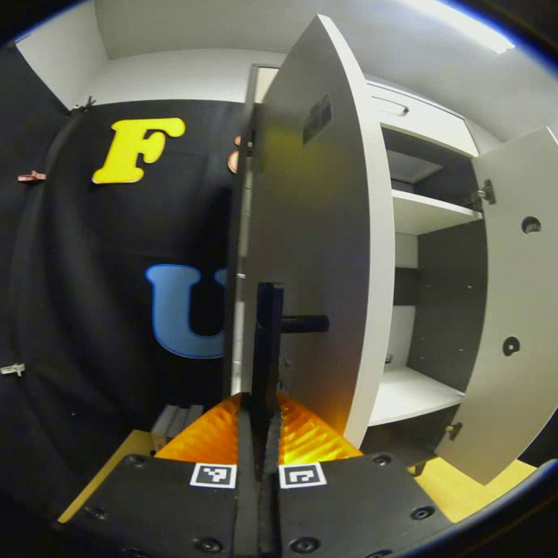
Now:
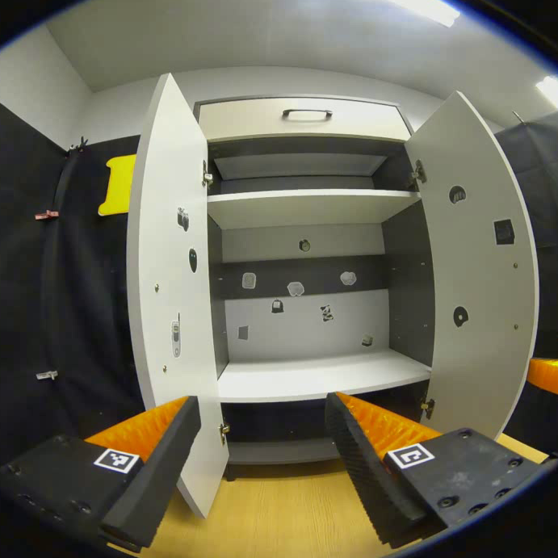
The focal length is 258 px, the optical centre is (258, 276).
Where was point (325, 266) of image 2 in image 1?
hidden
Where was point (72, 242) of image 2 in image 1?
[55, 211]
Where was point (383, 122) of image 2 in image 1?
[454, 132]
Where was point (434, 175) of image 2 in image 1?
[504, 200]
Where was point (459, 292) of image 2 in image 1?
[513, 322]
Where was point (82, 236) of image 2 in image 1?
[68, 204]
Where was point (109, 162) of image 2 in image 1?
[115, 125]
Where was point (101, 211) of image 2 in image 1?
[96, 178]
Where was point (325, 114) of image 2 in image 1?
[403, 109]
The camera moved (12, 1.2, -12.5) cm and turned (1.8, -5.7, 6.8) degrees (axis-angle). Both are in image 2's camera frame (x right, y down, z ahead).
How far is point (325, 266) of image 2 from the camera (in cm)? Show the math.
Same point in image 1: hidden, so can't triangulate
Estimated depth ~ 71.4 cm
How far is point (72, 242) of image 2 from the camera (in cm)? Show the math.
Same point in image 1: (55, 211)
Lens distortion: too large to triangulate
Estimated depth ~ 78.0 cm
